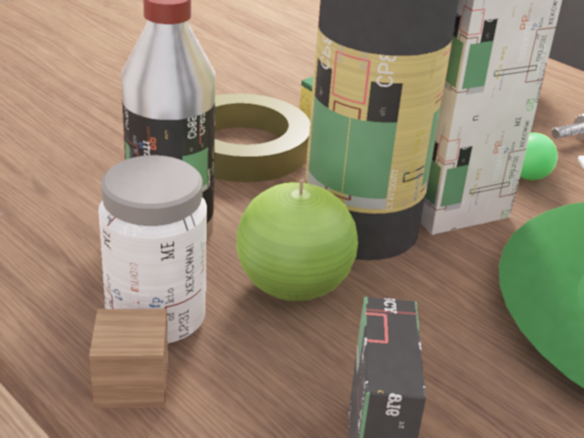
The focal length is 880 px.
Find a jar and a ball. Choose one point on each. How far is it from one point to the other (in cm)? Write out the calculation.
Jar: at (155, 240), depth ~ 48.5 cm
Ball: at (538, 157), depth ~ 70.6 cm
Offset in the image plane ~ 28.1 cm
Depth offset = 70.6 - 48.5 = 22.1 cm
Straight-line distance = sqrt(offset in the image plane**2 + depth offset**2) = sqrt(28.1**2 + 22.1**2) = 35.7 cm
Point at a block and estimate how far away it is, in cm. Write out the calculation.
Pixel: (130, 359)
Opposite edges: (128, 309), (128, 407)
Span in pixels = 407 - 309 = 98 px
Actual span ~ 5.4 cm
Distance = focal length * actual span / span in pixels = 880 * 5.4 / 98 = 48.5 cm
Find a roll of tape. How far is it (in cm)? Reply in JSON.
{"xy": [264, 155], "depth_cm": 69.0}
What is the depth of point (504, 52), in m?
0.59
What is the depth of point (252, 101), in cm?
76.8
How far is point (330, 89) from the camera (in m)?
0.57
